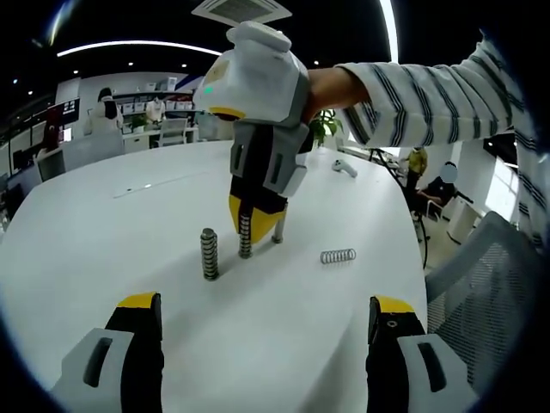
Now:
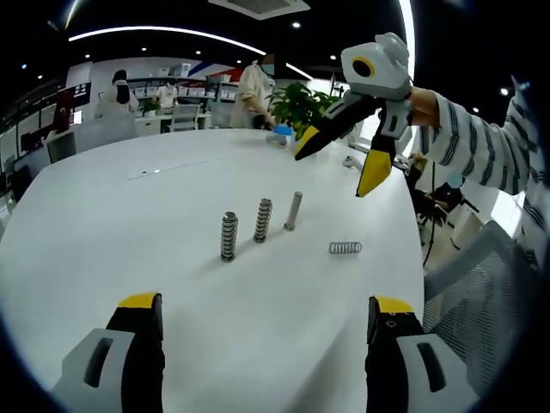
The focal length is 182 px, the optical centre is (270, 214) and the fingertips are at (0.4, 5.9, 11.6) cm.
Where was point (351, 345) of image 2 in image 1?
[355, 348]
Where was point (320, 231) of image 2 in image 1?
[310, 240]
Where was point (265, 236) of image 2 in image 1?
[250, 251]
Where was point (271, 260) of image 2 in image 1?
[258, 276]
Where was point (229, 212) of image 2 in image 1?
[207, 229]
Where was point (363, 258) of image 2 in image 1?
[358, 263]
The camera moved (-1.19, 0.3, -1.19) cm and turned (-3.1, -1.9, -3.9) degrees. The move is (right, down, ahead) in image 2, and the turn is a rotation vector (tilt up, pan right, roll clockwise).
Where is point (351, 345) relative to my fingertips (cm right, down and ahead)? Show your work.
Match in image 1: (355, 348)
Lens distortion: too large to triangulate
Depth ≈ 12.5 cm
Right of the camera ≈ 7.7 cm
Down from the camera ≈ 12.3 cm
From the fingertips = (right, down, depth) - fingertips = (7.7, 12.3, 12.5) - (0.4, 5.9, 11.6) = (7.3, 6.4, 0.9) cm
If I closed now, would that point be between the fingertips? no
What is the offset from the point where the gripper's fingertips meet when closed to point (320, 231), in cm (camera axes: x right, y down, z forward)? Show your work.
Match in image 1: (310, 240)
Lens distortion: small
Without the rotation = (310, 240) rotated by (3.1, 1.9, 3.9) degrees = (315, 233)
Parallax in x = 315 - 320 = -5 px, too small to triangulate
Depth ≈ 28.0 cm
Right of the camera ≈ 7.9 cm
Down from the camera ≈ 2.6 cm
From the fingertips = (right, down, depth) - fingertips = (7.9, 2.6, 28.0) - (0.4, 5.9, 11.6) = (7.5, -3.3, 16.4) cm
If I closed now, would that point be between the fingertips? no
